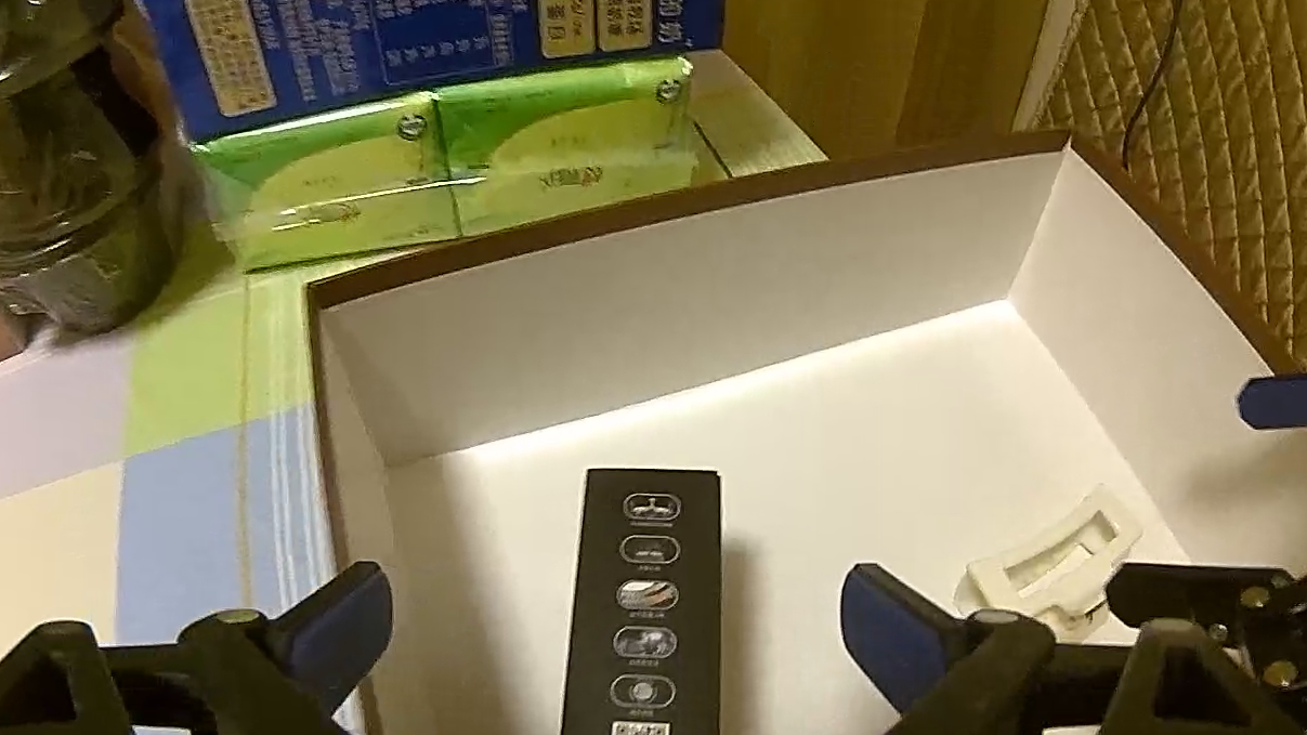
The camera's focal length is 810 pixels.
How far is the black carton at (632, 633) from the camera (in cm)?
22.9
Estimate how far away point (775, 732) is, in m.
0.27
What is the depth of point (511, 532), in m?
0.33
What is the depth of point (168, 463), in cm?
35.0
